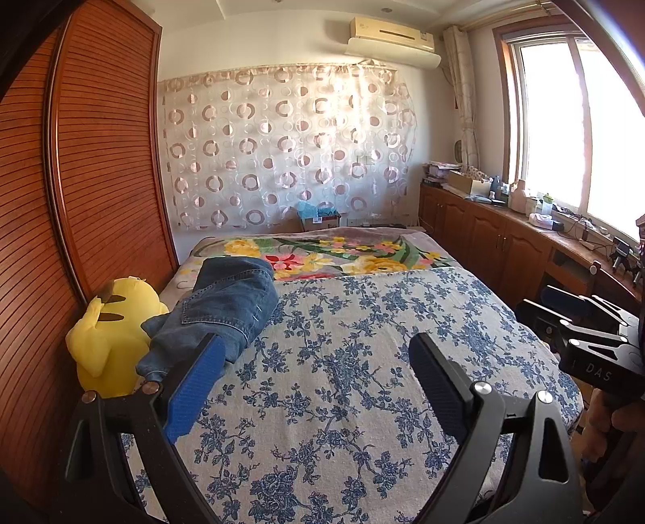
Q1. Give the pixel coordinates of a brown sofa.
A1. no brown sofa visible

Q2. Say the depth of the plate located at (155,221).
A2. no plate in view

Q3. The yellow plush toy is how far from the camera?
A3. 0.434 m

Q4. The spot at (238,177) and the spot at (393,206): distance?
A4. 1.336 m

Q5. Given 0.19 m, is the spot at (331,289) nearer the camera than that? Yes or no?
A5. no

Q6. Give a pixel on a blue-flowered sheet, and its distance along the optical axis in metres.
A6. (343,363), 0.312 m

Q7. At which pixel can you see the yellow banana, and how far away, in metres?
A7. can't see any yellow banana

